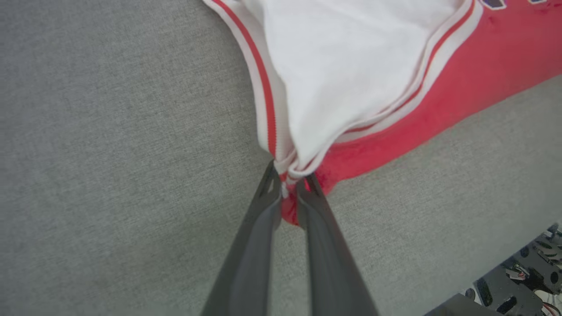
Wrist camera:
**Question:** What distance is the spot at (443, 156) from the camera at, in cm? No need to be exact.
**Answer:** Roughly 16 centimeters.

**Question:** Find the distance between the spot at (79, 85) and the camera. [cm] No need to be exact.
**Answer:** 13 centimeters, roughly.

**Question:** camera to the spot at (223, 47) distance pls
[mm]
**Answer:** Around 144 millimeters.

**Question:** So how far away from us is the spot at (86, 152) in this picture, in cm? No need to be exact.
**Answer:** Roughly 13 centimeters from the viewpoint.

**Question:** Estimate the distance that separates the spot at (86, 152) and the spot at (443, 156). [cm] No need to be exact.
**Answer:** I get 25 centimeters.

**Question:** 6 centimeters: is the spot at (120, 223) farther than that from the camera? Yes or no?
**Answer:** Yes

